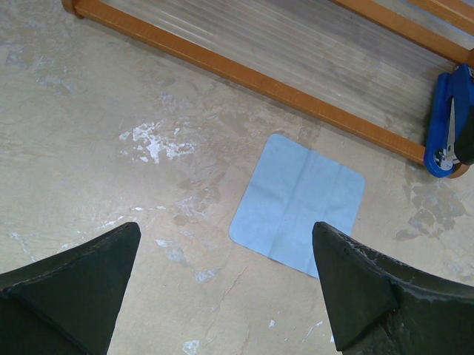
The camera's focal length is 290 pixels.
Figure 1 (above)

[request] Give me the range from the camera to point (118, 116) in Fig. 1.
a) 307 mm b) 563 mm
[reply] a
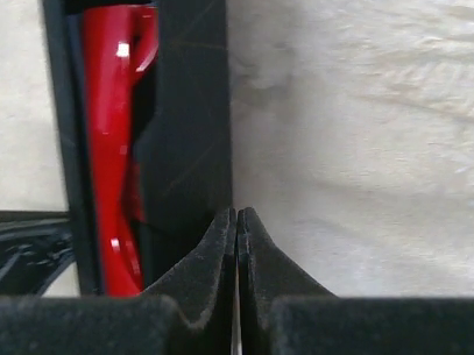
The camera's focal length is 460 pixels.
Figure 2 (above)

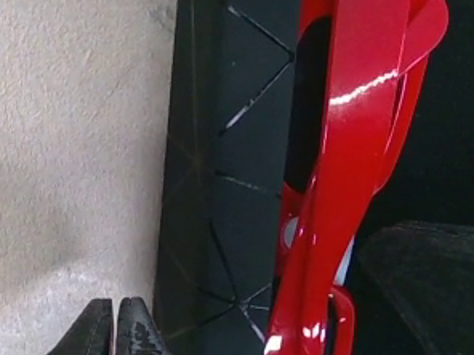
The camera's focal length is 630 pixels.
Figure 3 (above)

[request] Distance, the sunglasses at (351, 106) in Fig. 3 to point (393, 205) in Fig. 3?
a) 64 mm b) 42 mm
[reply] b
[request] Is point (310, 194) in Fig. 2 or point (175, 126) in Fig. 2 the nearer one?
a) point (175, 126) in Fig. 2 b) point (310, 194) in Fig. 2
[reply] a
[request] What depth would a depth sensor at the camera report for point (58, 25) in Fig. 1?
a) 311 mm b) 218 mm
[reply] a
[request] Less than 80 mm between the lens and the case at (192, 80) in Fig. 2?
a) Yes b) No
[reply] b
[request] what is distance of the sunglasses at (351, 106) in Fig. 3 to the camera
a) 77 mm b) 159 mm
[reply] b
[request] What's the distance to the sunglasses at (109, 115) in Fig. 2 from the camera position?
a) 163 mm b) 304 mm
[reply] a
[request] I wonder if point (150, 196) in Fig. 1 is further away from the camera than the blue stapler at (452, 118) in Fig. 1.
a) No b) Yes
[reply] a
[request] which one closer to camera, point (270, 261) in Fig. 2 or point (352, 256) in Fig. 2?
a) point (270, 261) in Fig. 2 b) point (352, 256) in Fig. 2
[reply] a
